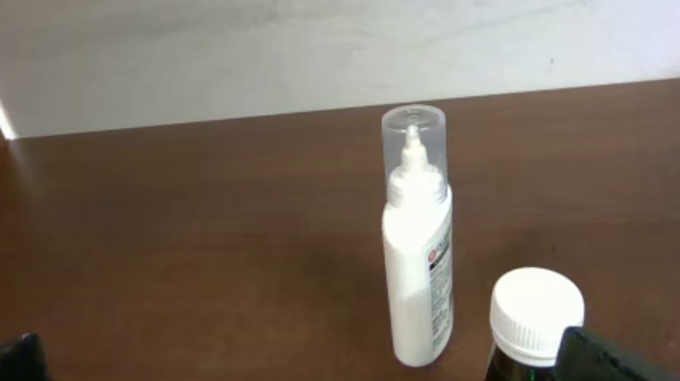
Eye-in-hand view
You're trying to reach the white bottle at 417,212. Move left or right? right
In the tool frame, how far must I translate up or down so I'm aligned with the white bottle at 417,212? down 2.0 inches
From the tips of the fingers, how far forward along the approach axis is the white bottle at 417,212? 5.6 inches
